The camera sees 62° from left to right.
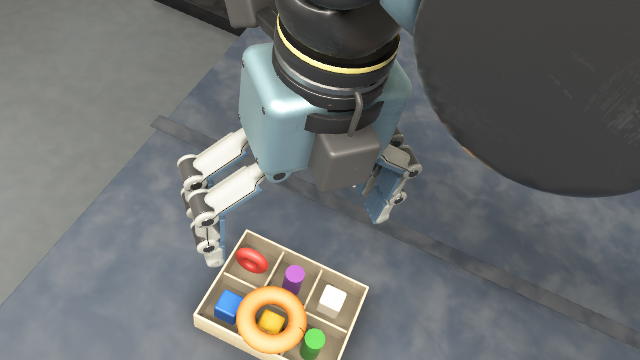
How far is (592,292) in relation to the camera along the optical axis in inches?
27.47

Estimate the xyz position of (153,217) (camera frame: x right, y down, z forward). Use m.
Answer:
(-0.205, 0.046, 0.652)

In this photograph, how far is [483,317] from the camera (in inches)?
25.54

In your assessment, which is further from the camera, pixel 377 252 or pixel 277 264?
pixel 377 252

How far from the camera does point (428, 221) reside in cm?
72.0

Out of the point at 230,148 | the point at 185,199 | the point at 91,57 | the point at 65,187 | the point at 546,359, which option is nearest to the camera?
the point at 230,148

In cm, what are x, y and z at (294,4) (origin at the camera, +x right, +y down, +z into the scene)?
(-1.1, -7.4, 22.4)

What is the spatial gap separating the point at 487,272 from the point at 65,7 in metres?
1.81

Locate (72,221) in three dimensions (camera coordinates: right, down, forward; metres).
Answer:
(-0.662, 0.111, 1.414)

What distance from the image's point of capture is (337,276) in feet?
2.03

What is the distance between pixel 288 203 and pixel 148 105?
115.1 cm

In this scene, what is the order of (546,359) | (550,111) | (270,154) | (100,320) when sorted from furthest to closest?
(546,359) > (100,320) > (270,154) > (550,111)

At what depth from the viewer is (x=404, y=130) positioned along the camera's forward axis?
2.671 feet

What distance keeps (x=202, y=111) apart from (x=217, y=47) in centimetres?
122.1

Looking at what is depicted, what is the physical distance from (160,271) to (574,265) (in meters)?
0.54

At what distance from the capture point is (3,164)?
4.854 feet

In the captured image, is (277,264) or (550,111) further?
(277,264)

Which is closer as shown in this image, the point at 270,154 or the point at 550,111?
the point at 550,111

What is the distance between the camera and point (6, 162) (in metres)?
1.49

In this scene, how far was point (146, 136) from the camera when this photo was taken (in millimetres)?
1621

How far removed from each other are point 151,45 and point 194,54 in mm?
152

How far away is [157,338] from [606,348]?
0.54 m

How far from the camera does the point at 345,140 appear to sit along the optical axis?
278mm
